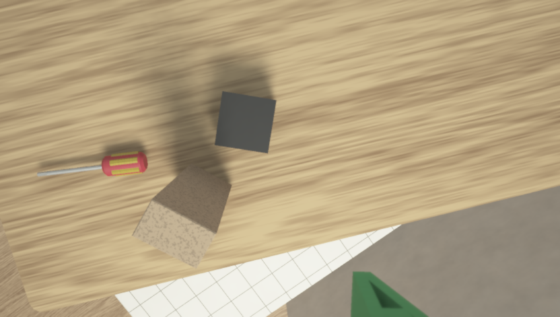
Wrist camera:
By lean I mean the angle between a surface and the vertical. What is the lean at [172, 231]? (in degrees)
90
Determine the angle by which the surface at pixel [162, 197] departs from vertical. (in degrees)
0
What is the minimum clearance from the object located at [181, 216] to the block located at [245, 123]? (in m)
0.036
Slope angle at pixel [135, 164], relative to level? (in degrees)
8
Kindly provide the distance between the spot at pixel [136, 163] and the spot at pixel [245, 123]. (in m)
0.122
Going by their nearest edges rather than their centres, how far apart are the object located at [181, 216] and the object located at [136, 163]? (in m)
0.037
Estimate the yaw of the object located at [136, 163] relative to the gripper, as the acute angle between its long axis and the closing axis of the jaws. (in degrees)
7
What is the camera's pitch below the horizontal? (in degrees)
82
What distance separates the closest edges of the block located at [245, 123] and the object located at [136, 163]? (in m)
0.078
